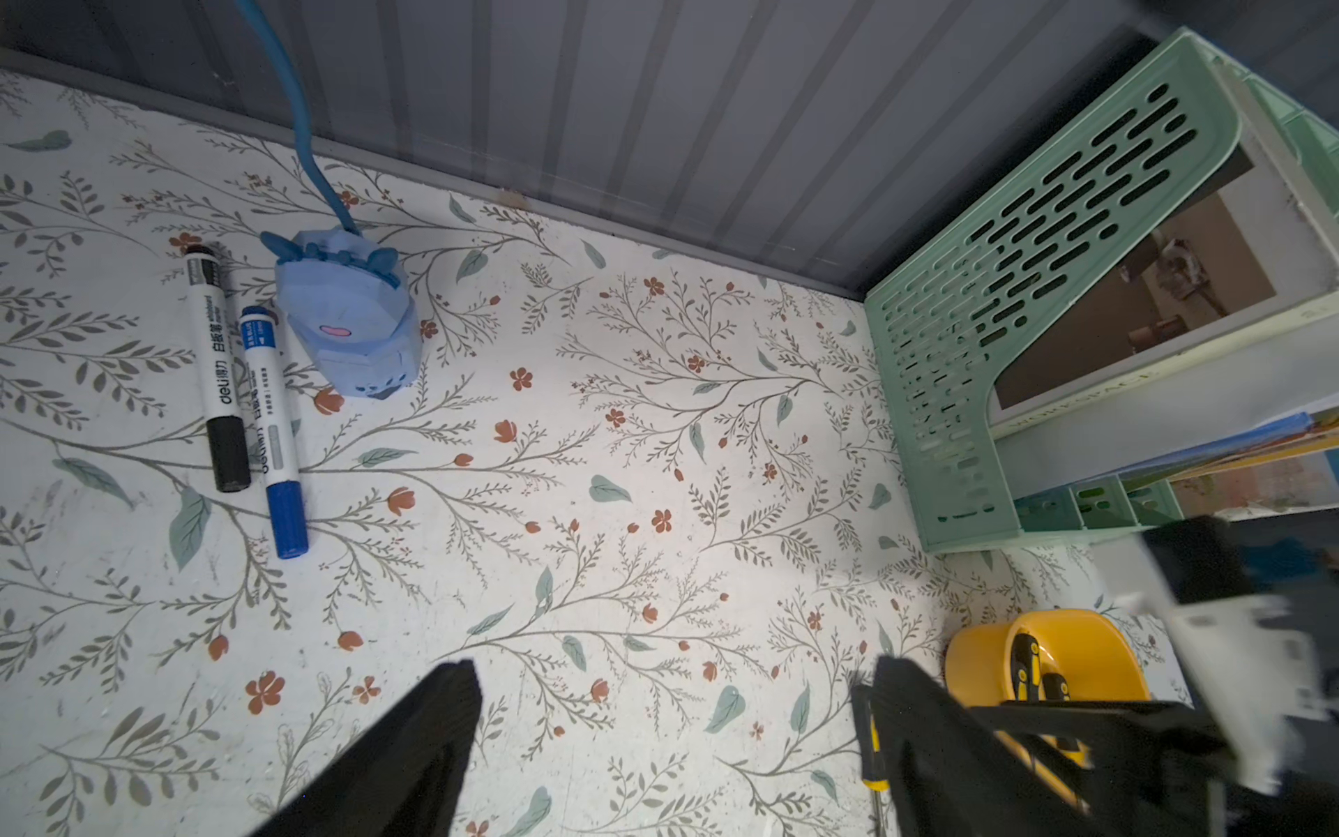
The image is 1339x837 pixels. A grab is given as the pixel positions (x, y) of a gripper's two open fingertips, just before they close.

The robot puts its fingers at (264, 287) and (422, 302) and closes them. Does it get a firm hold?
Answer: Yes

